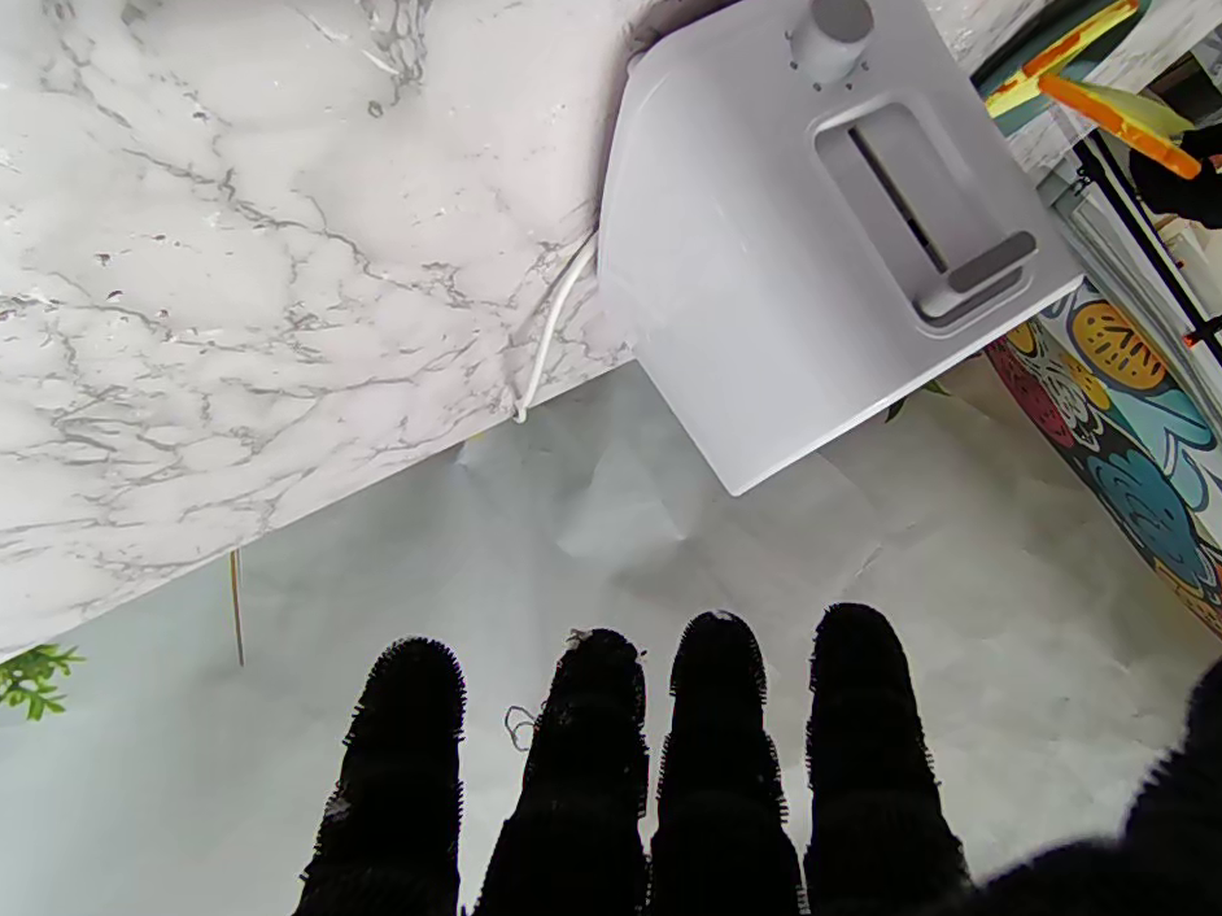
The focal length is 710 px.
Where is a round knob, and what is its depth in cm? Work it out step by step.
Position in the image: (836, 49)
Endpoints: (790, 41), (867, 41)
Size in the image = 867 - 790 = 77 px
Actual size: about 2.7 cm
Depth = focal length * actual size / size in the image = 710 * 2.7 / 77 = 24.9 cm
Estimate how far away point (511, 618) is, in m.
0.87
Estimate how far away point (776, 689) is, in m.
0.91
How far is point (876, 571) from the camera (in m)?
0.98
